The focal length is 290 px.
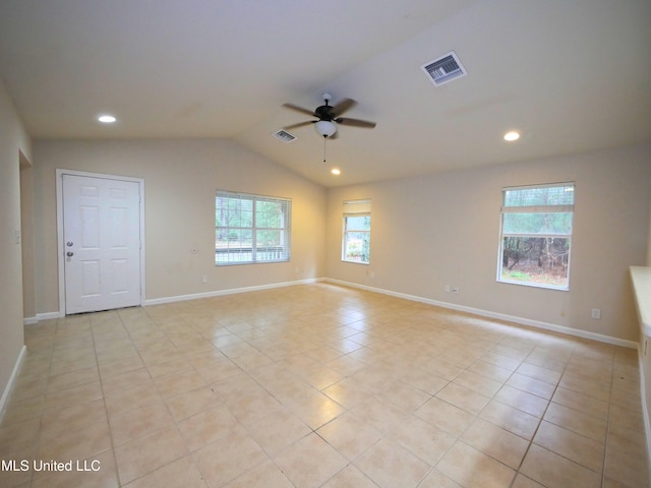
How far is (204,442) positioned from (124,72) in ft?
9.48

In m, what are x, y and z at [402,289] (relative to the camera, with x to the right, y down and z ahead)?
(1.54, 0.91, 5.88)

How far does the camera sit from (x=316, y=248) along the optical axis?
291 inches

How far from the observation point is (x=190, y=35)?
2102 millimetres

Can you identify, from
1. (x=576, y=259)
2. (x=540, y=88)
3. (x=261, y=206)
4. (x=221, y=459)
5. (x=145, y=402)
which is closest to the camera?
(x=221, y=459)

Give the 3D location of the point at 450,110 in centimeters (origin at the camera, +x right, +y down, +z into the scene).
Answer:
(145, -156, 342)

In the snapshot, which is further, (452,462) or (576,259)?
(576,259)

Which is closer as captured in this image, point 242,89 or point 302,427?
point 302,427

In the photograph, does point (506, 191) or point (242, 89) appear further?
point (506, 191)

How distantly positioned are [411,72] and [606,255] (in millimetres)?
3315

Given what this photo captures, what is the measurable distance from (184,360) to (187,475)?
1522mm

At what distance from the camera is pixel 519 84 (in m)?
2.82

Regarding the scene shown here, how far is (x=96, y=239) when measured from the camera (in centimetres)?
441

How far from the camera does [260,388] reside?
2471mm

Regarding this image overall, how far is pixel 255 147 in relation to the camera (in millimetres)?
5891

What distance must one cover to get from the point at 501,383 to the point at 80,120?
5.20m

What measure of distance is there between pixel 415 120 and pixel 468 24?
1472 mm

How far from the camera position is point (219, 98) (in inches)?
134

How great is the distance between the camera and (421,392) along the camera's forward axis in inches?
96.7

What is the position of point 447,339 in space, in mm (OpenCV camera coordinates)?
(1530, 1197, 3689)

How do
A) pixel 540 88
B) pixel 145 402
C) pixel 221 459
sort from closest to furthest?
pixel 221 459, pixel 145 402, pixel 540 88

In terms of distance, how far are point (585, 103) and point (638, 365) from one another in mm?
2757

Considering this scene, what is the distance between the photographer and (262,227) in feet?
21.0
